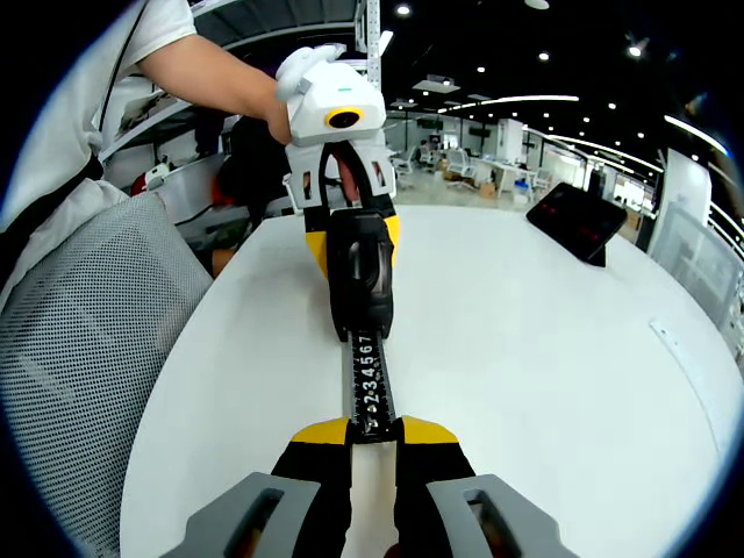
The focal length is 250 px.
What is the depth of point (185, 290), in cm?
23.8
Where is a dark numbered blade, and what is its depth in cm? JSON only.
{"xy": [373, 413], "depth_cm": 11.5}
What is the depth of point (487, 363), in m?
0.166
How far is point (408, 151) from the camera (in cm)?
489.5
